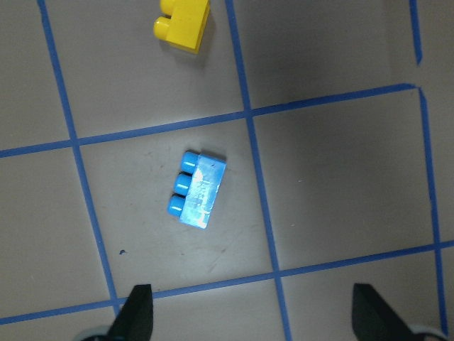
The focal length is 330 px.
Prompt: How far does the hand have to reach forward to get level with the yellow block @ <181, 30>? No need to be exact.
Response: Roughly 26 cm.

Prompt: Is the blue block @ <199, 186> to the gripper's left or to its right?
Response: Left!

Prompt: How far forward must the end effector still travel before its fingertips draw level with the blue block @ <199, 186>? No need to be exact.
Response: Roughly 27 cm ahead of the tips.

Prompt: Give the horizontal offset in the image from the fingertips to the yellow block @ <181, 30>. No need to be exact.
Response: Approximately 7 cm to the left.

